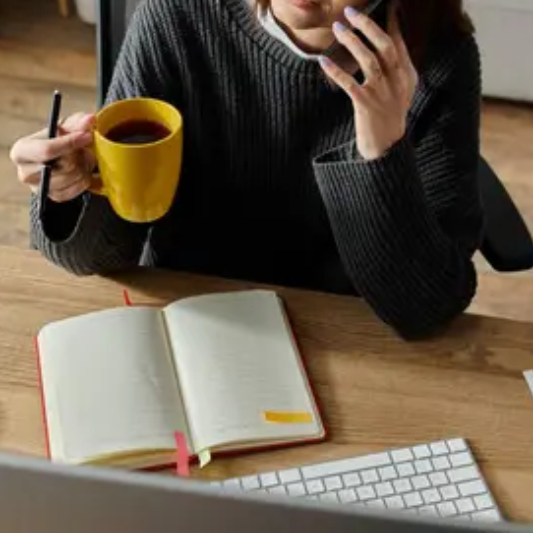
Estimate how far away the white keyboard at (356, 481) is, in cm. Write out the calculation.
Endpoints: (219, 485), (501, 514)
True span ~ 25.9 cm
Span in the image = sqrt((501 - 219)**2 + (514 - 485)**2) = 283 px
Focal length ~ 1120 px
Depth = focal length * true span / span in the image = 1120 * 25.9 / 283 = 102.5 cm
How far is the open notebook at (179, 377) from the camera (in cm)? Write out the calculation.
Endpoints: (42, 406), (306, 368)
True span ~ 25.9 cm
Span in the image = sqrt((306 - 42)**2 + (406 - 368)**2) = 267 px
Depth = focal length * true span / span in the image = 1120 * 25.9 / 267 = 108.6 cm
